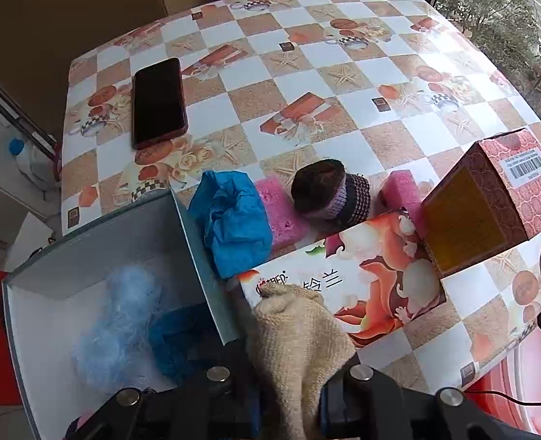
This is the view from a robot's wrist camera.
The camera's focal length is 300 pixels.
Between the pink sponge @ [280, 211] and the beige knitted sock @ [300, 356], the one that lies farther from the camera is the pink sponge.
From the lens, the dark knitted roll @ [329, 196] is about 252 mm away.
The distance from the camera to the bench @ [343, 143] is 345 mm.
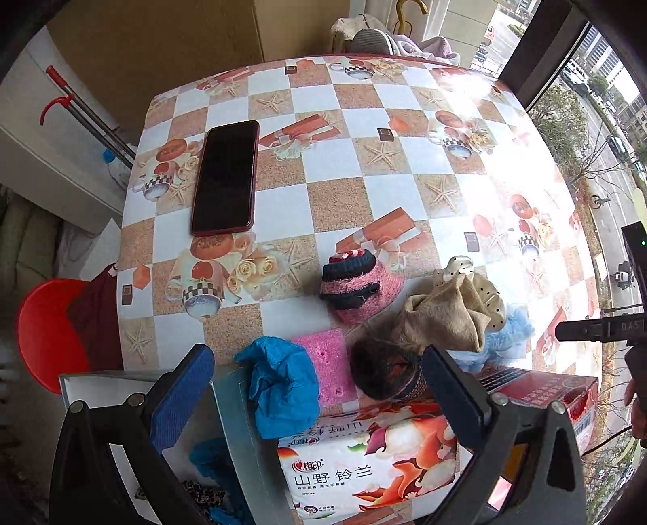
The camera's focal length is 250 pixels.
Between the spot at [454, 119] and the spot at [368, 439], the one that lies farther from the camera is the spot at [454, 119].
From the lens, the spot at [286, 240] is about 260 mm away.
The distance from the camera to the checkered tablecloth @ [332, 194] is 271 mm.
